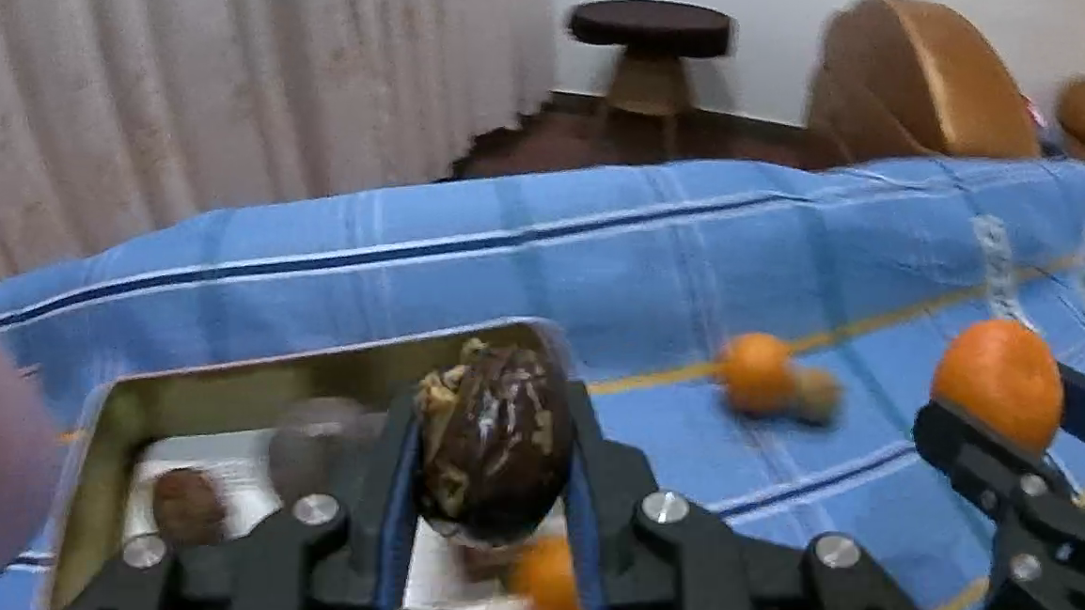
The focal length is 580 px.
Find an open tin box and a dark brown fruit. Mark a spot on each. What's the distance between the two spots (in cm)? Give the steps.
Open tin box: pixel (86, 460), depth ~ 17.5 cm
Dark brown fruit: pixel (495, 441), depth ~ 9.2 cm
Gap across the image ~ 16.8 cm
Depth gap = 17.5 - 9.2 = 8.3 cm
Distance = sqrt(gap across the image**2 + depth gap**2) = sqrt(16.8**2 + 8.3**2) = 18.7 cm
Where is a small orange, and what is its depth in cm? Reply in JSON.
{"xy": [758, 370], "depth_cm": 22.8}
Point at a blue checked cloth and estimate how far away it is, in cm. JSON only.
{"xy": [603, 272], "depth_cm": 27.2}
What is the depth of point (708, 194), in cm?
28.8
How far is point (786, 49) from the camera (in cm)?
210.6
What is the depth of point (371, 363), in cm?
23.0
